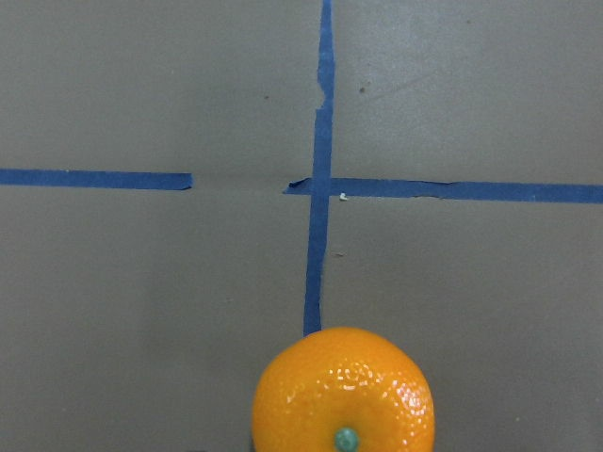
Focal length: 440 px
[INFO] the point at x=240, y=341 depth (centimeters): 22.7
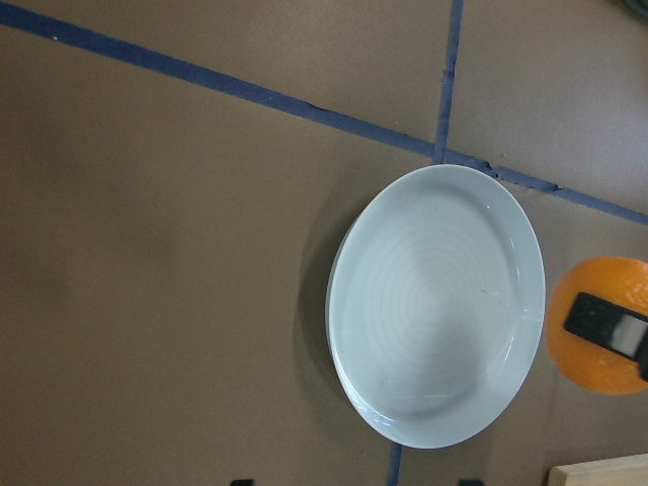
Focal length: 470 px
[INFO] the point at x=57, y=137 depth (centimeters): 22.1
